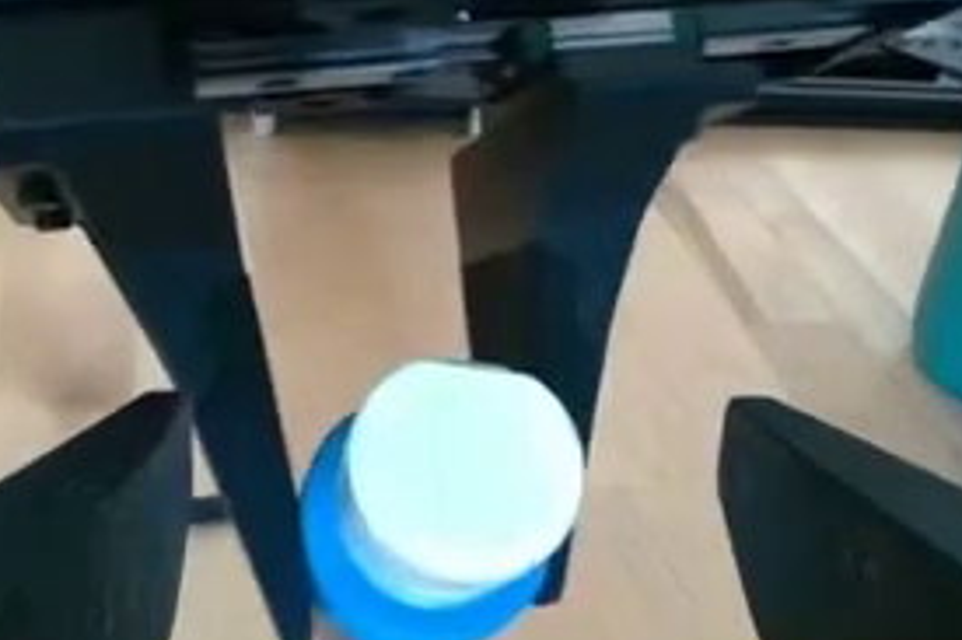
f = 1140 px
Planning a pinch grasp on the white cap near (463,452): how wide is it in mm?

26 mm

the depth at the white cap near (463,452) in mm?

127 mm

